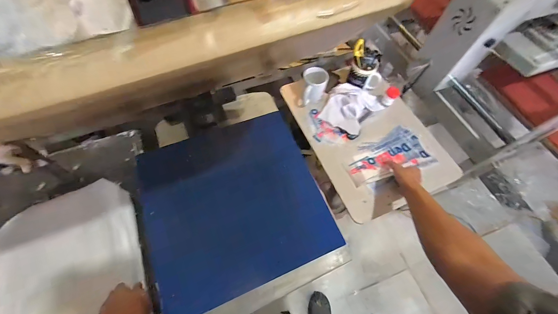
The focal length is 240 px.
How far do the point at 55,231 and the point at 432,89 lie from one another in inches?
50.97

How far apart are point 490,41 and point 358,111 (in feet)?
1.534

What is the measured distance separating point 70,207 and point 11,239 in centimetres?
12.2

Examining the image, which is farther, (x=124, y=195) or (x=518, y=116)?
(x=518, y=116)

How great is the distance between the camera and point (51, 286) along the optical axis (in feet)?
1.736

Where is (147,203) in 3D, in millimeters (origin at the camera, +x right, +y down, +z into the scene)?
(-349, 124, 630)

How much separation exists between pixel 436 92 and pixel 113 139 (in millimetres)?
1174

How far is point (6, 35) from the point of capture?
689 mm

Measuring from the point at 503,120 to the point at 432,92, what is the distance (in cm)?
46.6

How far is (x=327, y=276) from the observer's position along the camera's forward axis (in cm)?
124.4

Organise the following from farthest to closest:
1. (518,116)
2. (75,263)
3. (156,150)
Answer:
(518,116)
(156,150)
(75,263)

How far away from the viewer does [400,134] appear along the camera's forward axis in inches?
30.95

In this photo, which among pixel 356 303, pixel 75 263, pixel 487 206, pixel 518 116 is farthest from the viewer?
pixel 487 206

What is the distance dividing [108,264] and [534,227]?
6.579 feet

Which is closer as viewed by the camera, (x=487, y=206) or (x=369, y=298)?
(x=369, y=298)

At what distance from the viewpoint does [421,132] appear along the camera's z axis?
78.4cm

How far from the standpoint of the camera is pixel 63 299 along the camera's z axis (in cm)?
52.1

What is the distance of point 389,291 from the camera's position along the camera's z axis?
123.9 centimetres

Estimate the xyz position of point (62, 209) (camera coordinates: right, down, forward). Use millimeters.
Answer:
(-547, 132, 598)

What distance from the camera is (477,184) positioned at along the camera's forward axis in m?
1.383

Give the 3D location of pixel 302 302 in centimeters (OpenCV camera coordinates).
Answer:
(11.8, 73.2, 119.3)

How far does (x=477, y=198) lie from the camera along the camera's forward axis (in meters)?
1.374

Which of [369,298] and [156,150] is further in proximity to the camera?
[369,298]
